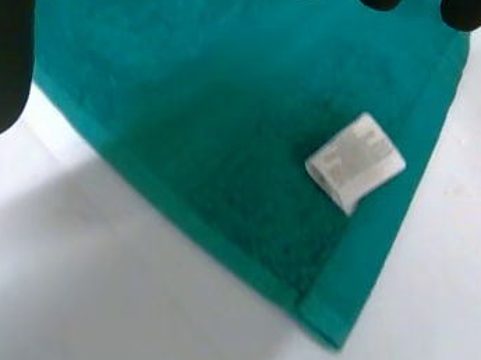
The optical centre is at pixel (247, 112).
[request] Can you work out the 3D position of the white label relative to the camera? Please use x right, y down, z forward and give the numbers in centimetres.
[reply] (4.1, 1.9, 21.1)
